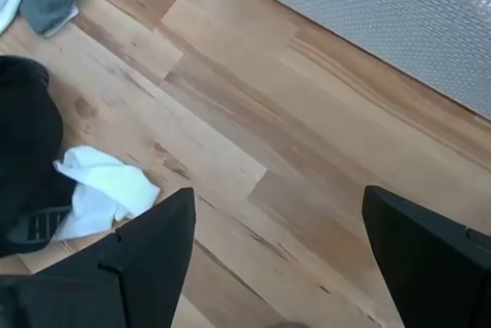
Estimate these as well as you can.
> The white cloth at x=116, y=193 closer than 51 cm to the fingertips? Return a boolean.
True
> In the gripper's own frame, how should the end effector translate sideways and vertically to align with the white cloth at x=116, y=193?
Left: 13.6 cm; down: 9.6 cm
